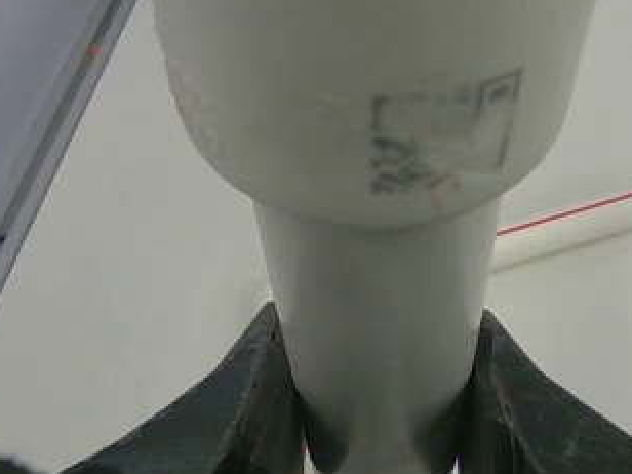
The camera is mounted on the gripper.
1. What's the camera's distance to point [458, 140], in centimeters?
About 7.0 cm.
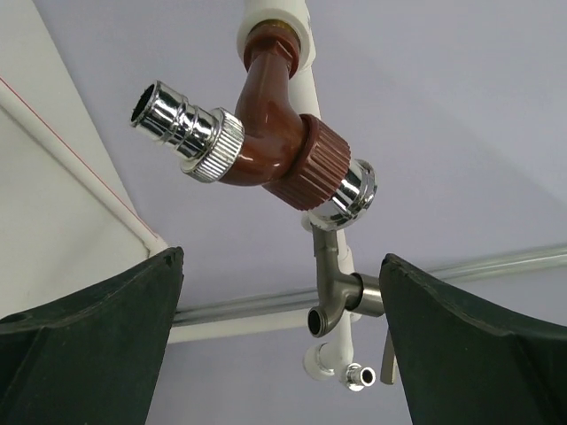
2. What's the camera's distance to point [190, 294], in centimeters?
About 79.5 cm.
